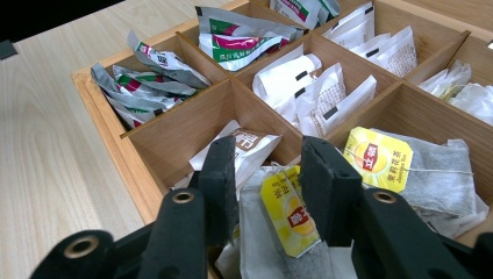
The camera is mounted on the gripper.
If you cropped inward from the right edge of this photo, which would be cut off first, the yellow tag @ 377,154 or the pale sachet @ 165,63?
the yellow tag
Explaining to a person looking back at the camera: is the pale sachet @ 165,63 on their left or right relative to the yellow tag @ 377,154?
right
